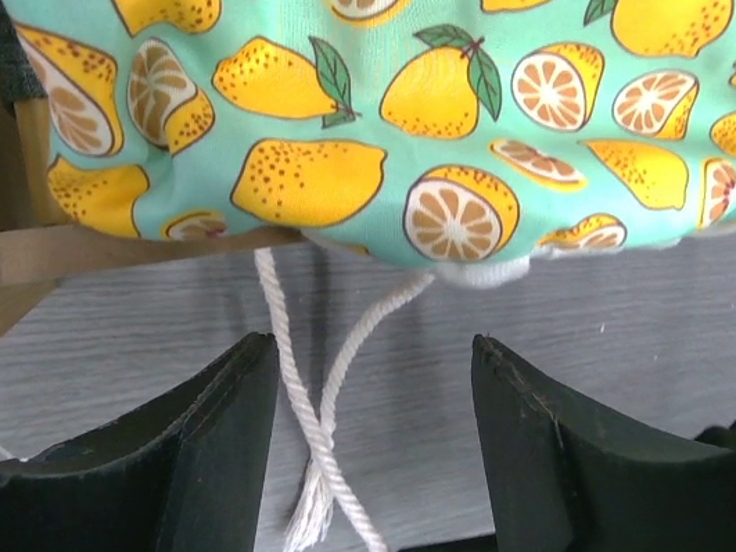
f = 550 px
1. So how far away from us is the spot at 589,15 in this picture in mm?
About 98 mm
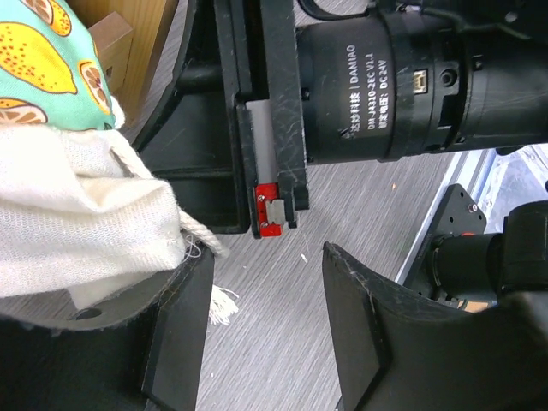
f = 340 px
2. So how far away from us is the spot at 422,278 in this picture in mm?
About 328 mm
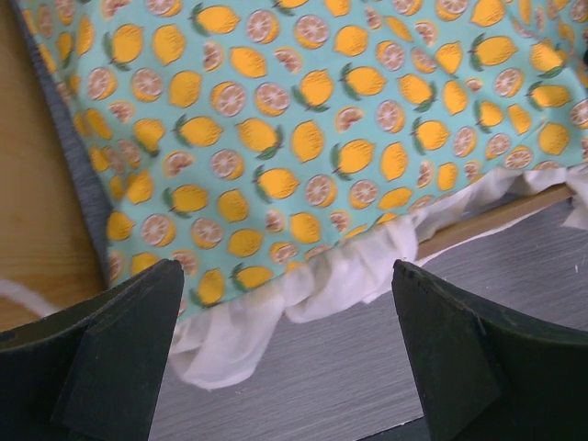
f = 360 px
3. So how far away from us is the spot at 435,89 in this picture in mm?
About 239 mm
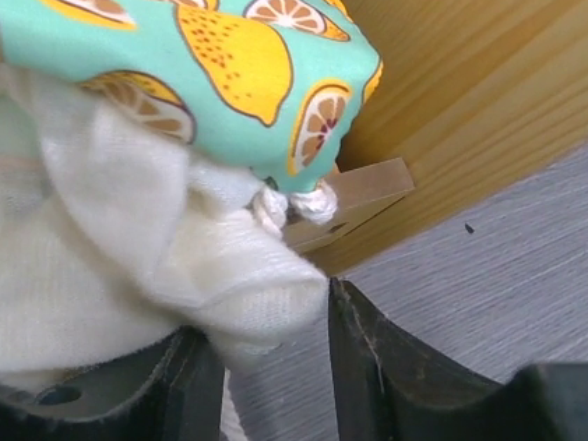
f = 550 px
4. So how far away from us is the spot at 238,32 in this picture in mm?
About 93 mm
